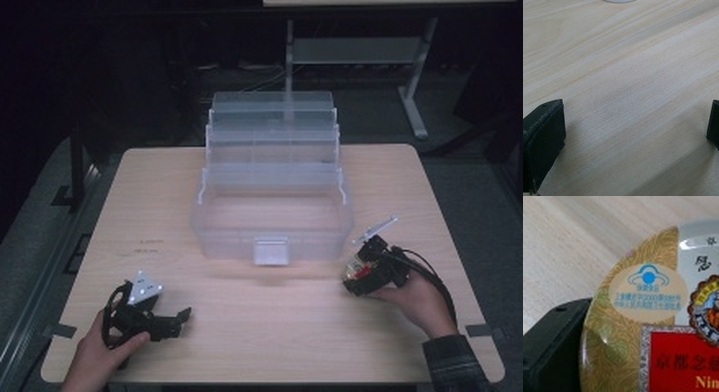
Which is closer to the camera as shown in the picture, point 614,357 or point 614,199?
point 614,357

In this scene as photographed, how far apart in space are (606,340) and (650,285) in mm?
15

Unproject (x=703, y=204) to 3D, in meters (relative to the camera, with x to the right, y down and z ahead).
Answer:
(0.031, -0.033, 0.123)

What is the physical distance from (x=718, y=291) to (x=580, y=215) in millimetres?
74

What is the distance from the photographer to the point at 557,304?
0.126 metres

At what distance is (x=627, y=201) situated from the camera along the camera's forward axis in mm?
128

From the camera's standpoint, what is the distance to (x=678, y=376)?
0.228ft

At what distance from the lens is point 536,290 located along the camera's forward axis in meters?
0.128

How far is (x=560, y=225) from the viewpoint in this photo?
0.429 feet

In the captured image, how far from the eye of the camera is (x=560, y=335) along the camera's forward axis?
3.00 inches

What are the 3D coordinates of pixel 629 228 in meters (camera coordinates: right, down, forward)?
(0.004, -0.024, 0.126)

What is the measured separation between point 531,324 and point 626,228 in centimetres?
4.8

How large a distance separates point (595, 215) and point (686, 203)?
0.111 feet

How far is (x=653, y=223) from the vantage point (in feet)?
0.410

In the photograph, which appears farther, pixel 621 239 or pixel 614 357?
pixel 621 239

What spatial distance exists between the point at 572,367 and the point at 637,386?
16 mm

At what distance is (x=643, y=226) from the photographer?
4.94 inches

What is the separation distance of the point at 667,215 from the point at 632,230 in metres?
0.014

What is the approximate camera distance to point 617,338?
0.239 ft

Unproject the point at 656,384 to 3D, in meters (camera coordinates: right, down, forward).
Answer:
(0.007, 0.019, 0.070)
